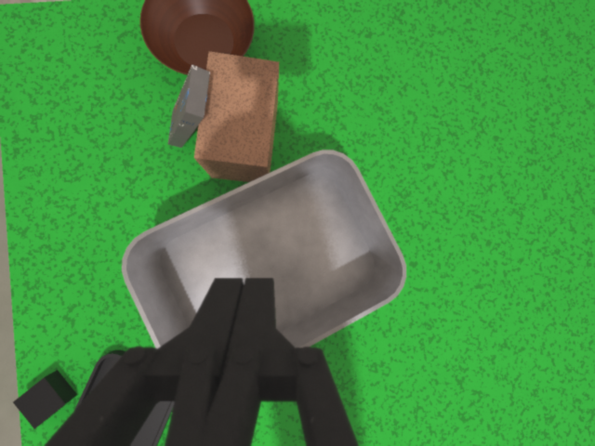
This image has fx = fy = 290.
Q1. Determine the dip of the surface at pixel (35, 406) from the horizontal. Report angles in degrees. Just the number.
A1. 0

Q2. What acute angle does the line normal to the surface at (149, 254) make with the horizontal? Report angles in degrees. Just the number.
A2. 0

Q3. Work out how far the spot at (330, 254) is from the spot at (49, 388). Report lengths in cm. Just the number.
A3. 32.0

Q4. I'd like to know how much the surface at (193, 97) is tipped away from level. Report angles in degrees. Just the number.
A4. 27

